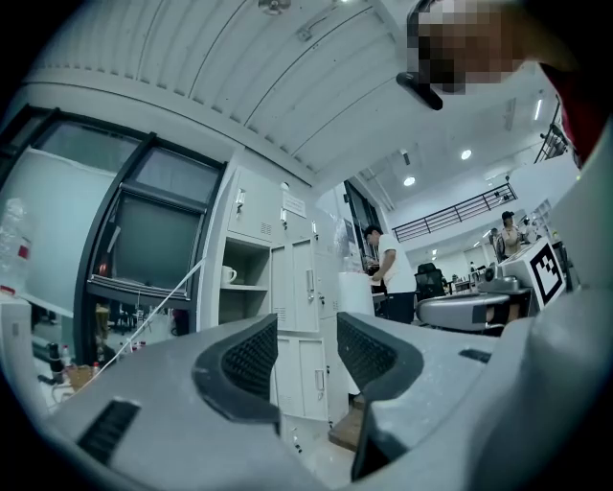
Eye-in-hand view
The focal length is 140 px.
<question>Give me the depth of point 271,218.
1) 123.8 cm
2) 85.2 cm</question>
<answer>2) 85.2 cm</answer>
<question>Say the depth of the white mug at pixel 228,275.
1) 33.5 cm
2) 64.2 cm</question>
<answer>2) 64.2 cm</answer>
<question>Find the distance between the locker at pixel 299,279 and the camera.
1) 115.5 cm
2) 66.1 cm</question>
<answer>2) 66.1 cm</answer>
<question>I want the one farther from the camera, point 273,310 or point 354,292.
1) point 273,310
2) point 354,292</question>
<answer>2) point 354,292</answer>
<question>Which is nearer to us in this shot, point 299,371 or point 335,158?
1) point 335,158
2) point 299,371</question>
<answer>2) point 299,371</answer>
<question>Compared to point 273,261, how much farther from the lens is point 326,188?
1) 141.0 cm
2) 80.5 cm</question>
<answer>1) 141.0 cm</answer>
